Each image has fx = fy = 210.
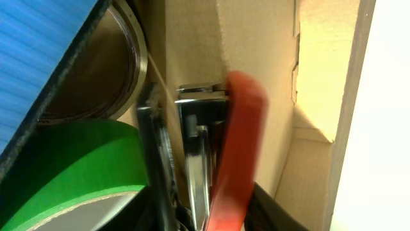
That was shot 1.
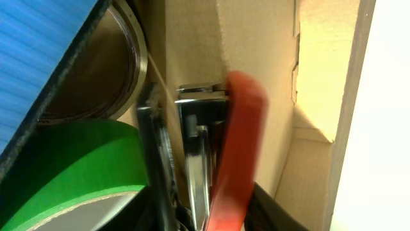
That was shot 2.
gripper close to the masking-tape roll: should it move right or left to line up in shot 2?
Left.
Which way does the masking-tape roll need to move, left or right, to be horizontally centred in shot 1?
Right.
